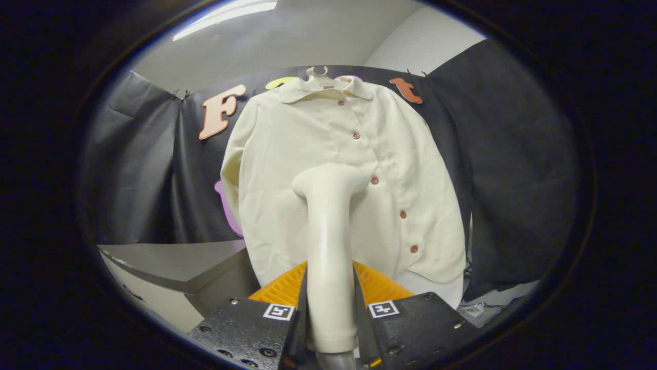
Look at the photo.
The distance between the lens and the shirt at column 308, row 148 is 26.9 centimetres.
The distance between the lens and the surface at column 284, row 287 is 9.5 centimetres.
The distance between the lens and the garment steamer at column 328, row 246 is 12.2 centimetres.
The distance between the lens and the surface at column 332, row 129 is 28.8 centimetres.
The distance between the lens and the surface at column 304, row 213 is 23.8 centimetres.
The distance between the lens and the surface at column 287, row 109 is 28.9 centimetres.
